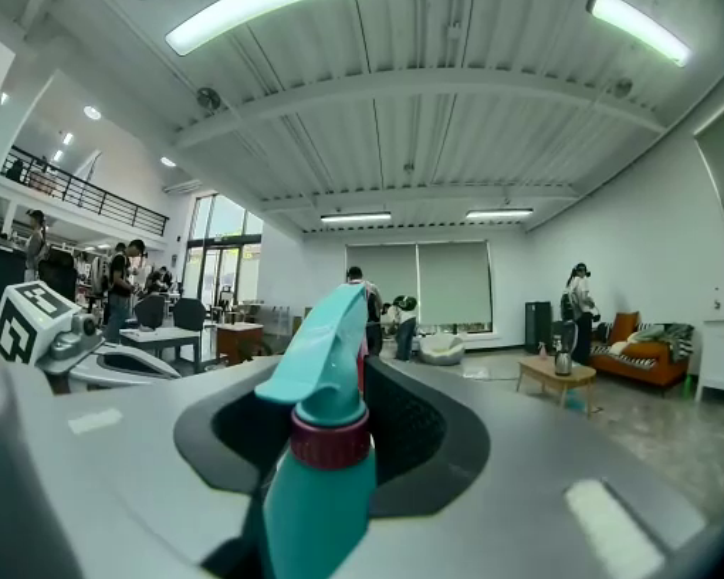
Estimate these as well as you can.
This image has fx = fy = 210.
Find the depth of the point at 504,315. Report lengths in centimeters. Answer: Estimated at 461.6 centimeters.
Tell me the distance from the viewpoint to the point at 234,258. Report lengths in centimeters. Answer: 535.3 centimeters, roughly.
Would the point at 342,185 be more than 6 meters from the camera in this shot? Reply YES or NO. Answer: NO.
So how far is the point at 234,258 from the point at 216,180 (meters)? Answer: Close to 3.571 meters.
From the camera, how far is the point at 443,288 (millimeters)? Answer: Somewhere near 5051 millimeters.
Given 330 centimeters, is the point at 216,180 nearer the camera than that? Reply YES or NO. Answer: YES.
